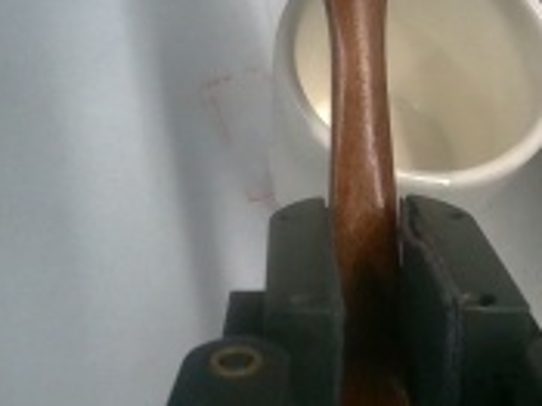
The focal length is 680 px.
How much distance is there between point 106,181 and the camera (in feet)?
0.677

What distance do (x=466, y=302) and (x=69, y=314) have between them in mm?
146

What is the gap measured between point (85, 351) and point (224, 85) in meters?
0.093

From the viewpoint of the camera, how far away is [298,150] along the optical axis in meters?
0.149

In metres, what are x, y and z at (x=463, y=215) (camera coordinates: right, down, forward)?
(0.026, 0.002, 0.090)

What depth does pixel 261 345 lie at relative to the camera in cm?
7.1

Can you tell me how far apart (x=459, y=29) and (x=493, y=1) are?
0.014 meters

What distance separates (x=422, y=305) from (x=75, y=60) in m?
0.173

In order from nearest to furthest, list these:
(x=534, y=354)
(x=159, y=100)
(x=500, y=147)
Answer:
(x=534, y=354)
(x=500, y=147)
(x=159, y=100)

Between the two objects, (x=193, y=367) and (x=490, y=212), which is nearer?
(x=193, y=367)

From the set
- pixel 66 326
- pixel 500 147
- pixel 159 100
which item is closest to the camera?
pixel 500 147

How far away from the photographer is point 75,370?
0.187m

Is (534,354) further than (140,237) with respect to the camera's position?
No

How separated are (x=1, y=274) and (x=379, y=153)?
141 millimetres

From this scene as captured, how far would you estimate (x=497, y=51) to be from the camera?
0.533 ft

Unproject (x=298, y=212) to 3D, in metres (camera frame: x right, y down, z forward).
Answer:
(0.004, 0.001, 0.093)

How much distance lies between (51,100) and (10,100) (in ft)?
0.040

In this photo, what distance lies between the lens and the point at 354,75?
9.3cm

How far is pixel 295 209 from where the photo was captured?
0.307ft

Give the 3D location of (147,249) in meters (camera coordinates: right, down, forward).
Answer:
(-0.036, 0.014, 0.199)

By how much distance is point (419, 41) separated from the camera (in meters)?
0.180

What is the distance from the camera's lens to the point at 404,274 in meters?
0.088

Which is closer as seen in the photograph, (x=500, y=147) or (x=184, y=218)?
(x=500, y=147)
